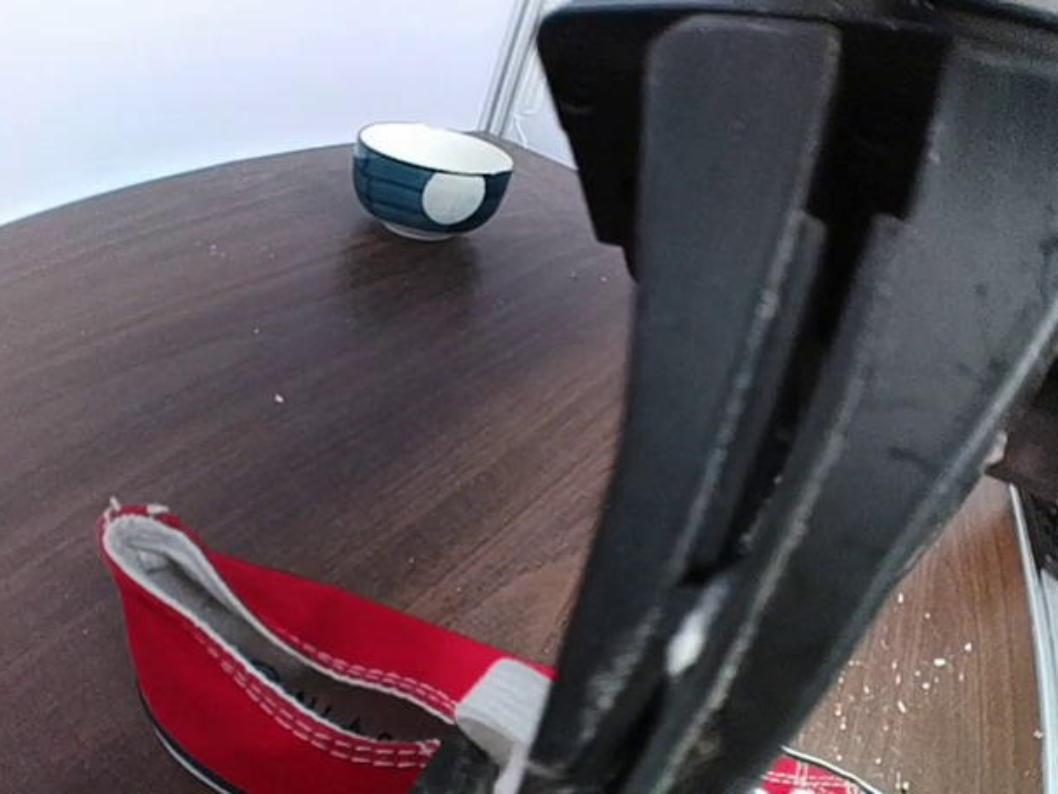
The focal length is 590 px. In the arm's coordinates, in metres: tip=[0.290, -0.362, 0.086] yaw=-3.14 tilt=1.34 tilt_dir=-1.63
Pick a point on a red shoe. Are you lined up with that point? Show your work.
Red shoe: pixel (319, 744)
Spot straight below the gripper: (562, 739)
Offset right in the image ≈ -0.042 m
Offset up in the image ≈ -0.005 m
Image right, in the arm's axes = (cos(yaw), sin(yaw)) = (cos(-3.14), sin(-3.14)) = (-1.000, -0.002)
Image up, in the arm's axes = (-sin(yaw), cos(yaw)) = (0.002, -1.000)
Move = offset right × image right + offset up × image up = -0.042 × (-1.000, -0.002) + (-0.005) × (0.002, -1.000) = (0.042, 0.005) m
Target = tip + move = (0.290, -0.362) + (0.042, 0.005) = (0.332, -0.357) m
Length of the move = √(0.042² + 0.005²) = 0.042 m
Lined up (within 0.02 m)? 0.042 ≥ 0.02, so no
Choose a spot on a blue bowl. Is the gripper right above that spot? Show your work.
Blue bowl: pixel (430, 181)
Spot straight below the gripper: (562, 739)
Offset right in the image ≈ -0.084 m
Offset up in the image ≈ 0.317 m
Image right, in the arm's axes = (cos(yaw), sin(yaw)) = (cos(-3.14), sin(-3.14)) = (-1.000, -0.002)
Image up, in the arm's axes = (-sin(yaw), cos(yaw)) = (0.002, -1.000)
Move = offset right × image right + offset up × image up = -0.084 × (-1.000, -0.002) + 0.317 × (0.002, -1.000) = (0.085, -0.317) m
Target = tip + move = (0.290, -0.362) + (0.085, -0.317) = (0.375, -0.679) m
Length of the move = √(0.085² + (-0.317)²) = 0.328 m
Lined up (within 0.02 m)? 0.328 ≥ 0.02, so no
